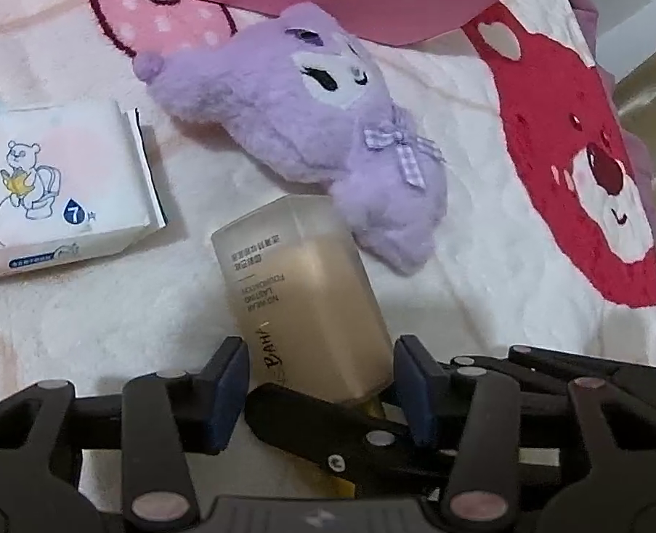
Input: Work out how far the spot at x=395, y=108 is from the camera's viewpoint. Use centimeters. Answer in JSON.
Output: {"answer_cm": 18.1}
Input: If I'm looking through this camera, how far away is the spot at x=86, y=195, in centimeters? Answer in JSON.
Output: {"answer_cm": 13.5}
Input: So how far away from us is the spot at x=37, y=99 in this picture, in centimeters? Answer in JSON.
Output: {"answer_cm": 14.9}
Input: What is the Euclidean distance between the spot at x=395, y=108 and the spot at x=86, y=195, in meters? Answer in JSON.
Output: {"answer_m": 0.106}
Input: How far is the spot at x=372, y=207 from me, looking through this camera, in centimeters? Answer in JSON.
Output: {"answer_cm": 17.0}
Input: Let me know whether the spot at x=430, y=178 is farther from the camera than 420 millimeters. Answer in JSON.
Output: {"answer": false}
